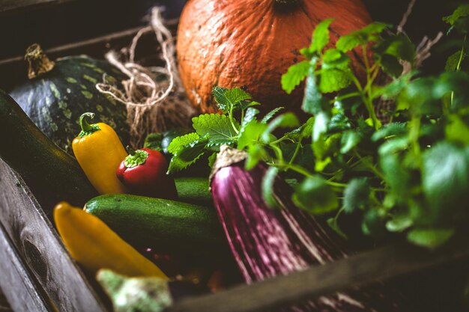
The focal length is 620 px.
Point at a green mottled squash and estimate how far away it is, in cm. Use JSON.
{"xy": [68, 95], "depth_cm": 69.0}
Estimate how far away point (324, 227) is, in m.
0.493
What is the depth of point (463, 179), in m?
0.368
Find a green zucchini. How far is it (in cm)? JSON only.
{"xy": [159, 222], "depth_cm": 54.8}
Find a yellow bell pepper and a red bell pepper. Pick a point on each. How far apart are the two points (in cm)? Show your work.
Yellow bell pepper: pixel (99, 245), depth ≈ 49.1 cm
Red bell pepper: pixel (147, 174), depth ≈ 57.5 cm
Difference across the image ≈ 5.9 cm
Depth difference = 57.5 - 49.1 = 8.4 cm
Total distance = √(difference across the image² + depth difference²) = √(5.9² + 8.4²) = 10.3 cm
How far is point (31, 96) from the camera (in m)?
0.694
